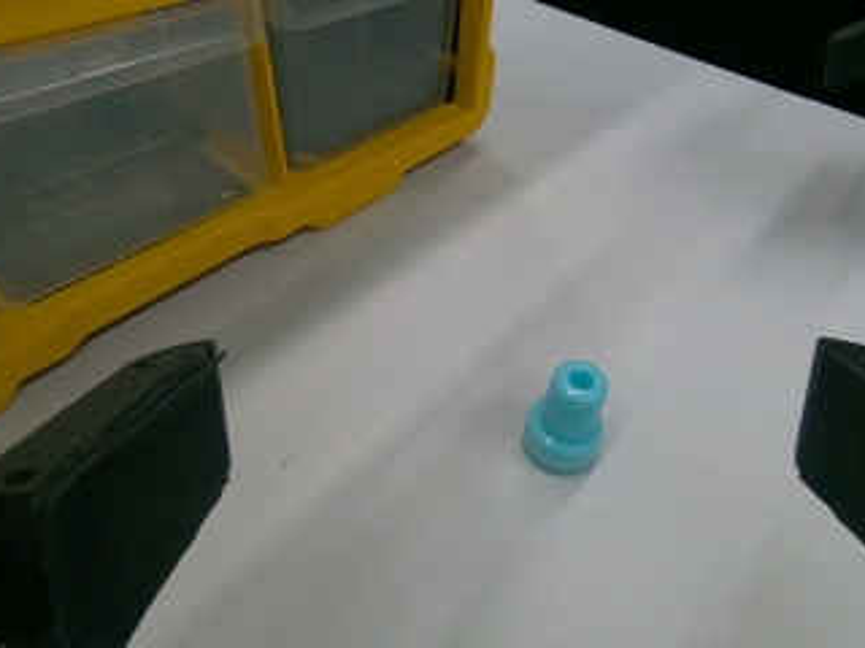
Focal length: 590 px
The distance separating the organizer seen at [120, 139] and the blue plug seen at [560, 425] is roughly 17.4 centimetres.
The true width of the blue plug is 2.4 centimetres.
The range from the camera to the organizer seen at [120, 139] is 19.6 centimetres.
